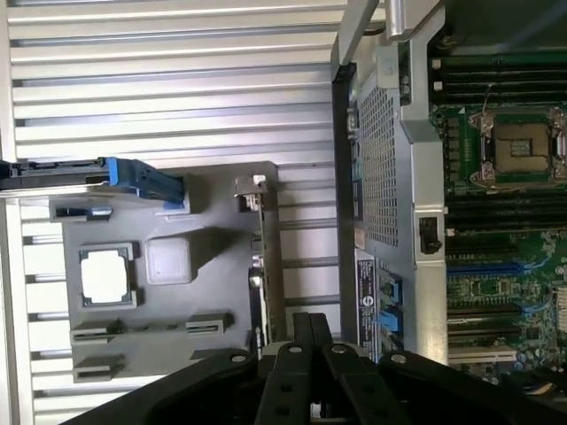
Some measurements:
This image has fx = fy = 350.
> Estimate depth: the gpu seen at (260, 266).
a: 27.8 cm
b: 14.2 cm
a
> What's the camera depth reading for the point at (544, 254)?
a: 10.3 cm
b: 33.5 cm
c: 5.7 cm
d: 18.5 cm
b
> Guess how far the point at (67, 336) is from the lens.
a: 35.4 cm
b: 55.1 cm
a
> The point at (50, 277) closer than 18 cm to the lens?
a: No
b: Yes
a
